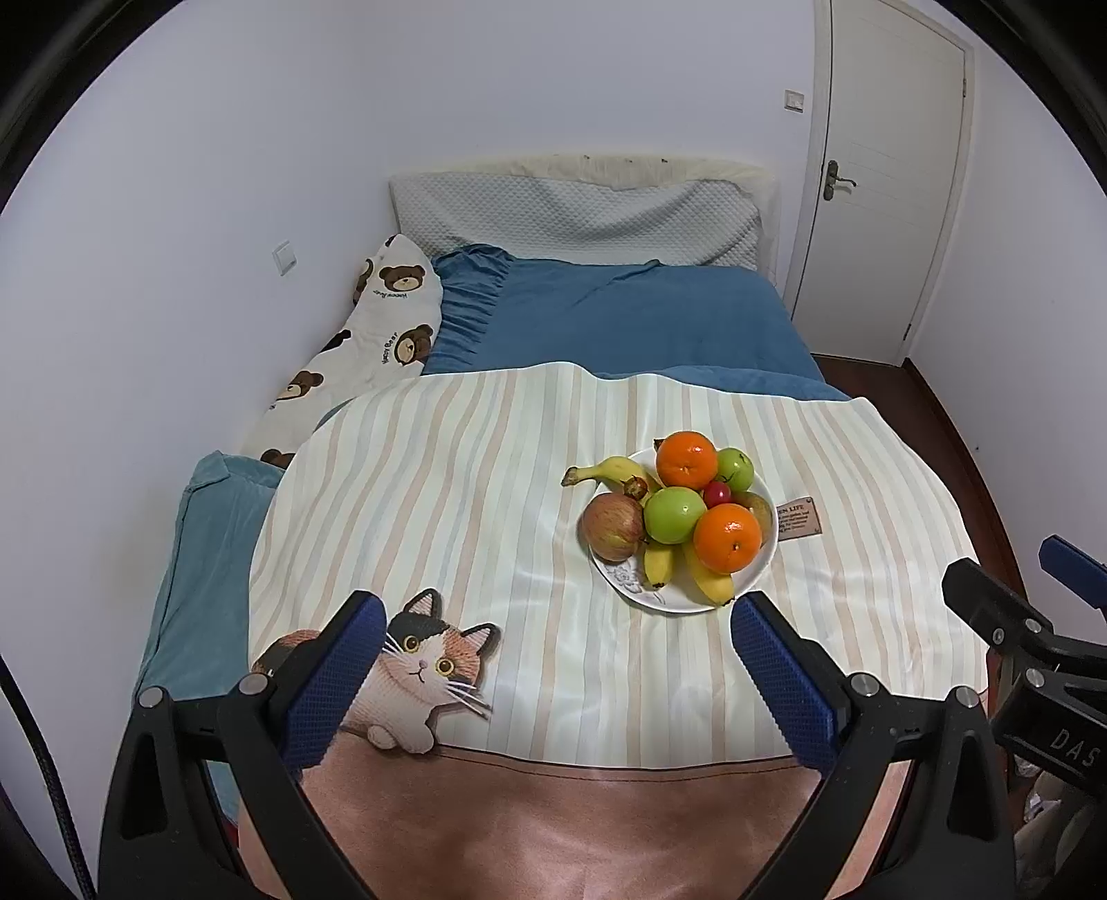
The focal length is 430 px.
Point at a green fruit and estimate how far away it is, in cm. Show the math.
Position in the image: (674, 511)
Endpoints: (655, 541), (688, 488)
Apparent size = sqrt((688 - 655)**2 + (541 - 488)**2) = 62 px
True size ~ 5.7 cm
Distance = focal length * true size / apparent size = 430 * 5.7 / 62 = 39.5 cm
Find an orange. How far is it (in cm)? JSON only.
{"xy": [728, 532], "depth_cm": 33.5}
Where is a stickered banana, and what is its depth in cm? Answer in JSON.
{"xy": [717, 586], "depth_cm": 35.6}
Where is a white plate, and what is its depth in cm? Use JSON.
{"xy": [678, 598], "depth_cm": 38.9}
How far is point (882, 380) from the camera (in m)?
1.682
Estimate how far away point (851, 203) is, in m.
1.192
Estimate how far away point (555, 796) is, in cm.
27.0
